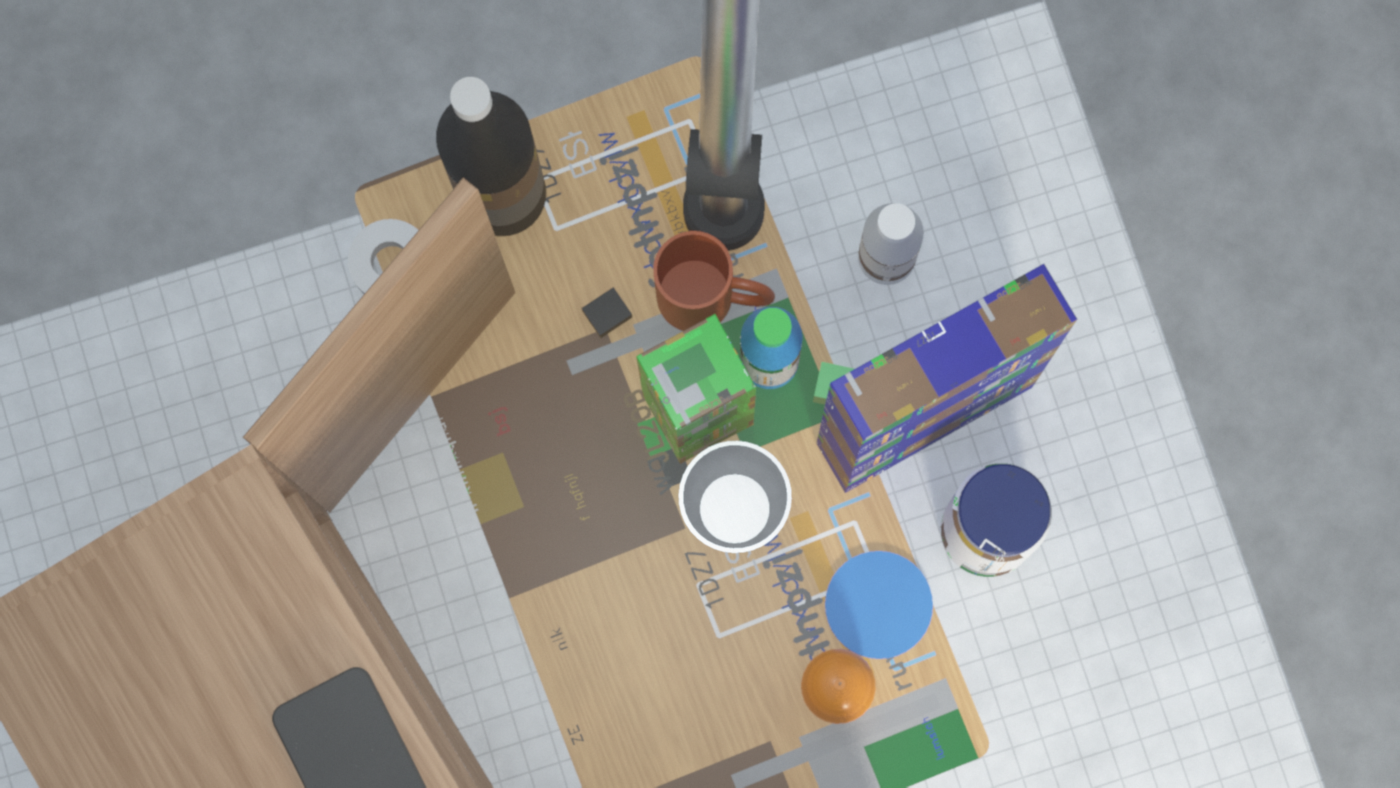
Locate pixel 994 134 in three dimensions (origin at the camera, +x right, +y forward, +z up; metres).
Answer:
(0.254, 2.322, 0.224)

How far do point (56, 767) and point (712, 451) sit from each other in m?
0.601

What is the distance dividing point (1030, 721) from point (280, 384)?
0.694 m

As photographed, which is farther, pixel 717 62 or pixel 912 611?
pixel 912 611

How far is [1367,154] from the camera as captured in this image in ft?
9.711

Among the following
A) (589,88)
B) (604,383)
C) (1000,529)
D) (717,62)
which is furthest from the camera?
(589,88)

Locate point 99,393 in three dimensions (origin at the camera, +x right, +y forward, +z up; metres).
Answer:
(-0.511, 2.290, 0.000)

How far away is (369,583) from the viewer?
2.253m

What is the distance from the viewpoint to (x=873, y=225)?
2.201m

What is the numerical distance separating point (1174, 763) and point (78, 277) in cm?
136.4

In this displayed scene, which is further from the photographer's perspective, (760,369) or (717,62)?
(760,369)

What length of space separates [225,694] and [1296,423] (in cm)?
143.0

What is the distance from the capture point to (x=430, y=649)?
2.250m

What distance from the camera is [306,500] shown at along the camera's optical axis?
7.002 ft

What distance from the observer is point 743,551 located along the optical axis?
7.153ft

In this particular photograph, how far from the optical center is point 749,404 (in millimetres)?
2163

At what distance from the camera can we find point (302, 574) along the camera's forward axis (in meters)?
1.896
